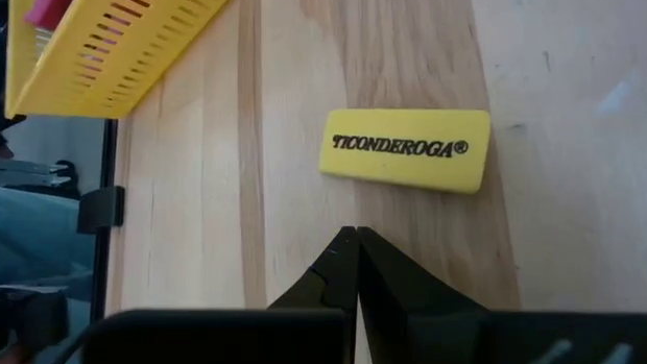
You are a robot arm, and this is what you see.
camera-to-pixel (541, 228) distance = 7.8 centimetres.
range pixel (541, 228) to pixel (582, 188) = 1.2 centimetres.
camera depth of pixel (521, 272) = 7.9 centimetres.
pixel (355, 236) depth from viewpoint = 9.5 centimetres.
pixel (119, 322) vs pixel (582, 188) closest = Pixel (119, 322).
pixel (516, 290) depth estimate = 7.9 centimetres.
